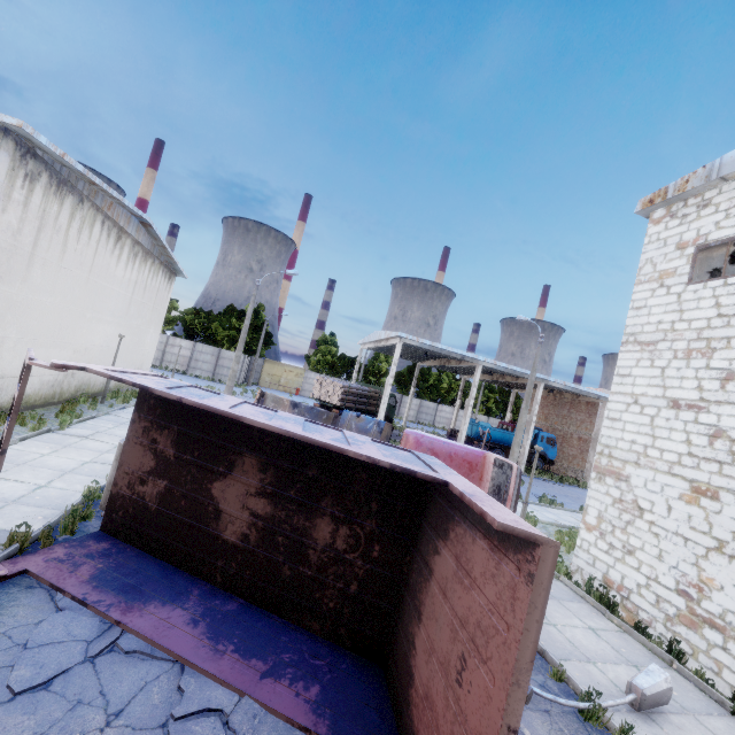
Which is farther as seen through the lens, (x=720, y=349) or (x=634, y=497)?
(x=634, y=497)

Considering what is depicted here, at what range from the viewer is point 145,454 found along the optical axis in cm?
666

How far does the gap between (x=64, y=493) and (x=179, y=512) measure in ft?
12.4

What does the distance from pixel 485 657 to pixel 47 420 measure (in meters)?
14.4

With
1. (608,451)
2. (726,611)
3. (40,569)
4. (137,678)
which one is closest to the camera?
(137,678)

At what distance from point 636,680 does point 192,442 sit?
8173 mm

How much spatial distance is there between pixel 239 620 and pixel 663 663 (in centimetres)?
836

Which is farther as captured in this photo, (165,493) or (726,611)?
(726,611)

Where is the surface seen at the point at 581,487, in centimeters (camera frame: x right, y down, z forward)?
(1772, 993, 3041)

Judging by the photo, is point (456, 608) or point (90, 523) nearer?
point (456, 608)

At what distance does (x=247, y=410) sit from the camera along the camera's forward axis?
5.46 meters

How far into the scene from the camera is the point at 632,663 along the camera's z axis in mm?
7094

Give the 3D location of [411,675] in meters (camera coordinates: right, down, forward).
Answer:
(0.52, 3.60, 4.29)

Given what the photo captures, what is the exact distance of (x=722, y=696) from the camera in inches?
257

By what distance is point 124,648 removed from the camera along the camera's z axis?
450 centimetres

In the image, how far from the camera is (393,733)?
423 centimetres

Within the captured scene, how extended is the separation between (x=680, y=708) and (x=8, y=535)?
11350 millimetres

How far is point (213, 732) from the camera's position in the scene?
12.6ft

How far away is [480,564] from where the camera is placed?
3508 millimetres

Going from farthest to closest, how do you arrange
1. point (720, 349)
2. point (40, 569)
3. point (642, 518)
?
point (642, 518) → point (720, 349) → point (40, 569)

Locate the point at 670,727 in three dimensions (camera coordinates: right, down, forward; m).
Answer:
(4.64, 5.52, 5.63)

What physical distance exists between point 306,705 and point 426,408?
53.6 meters

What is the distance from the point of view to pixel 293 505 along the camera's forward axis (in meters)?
5.80
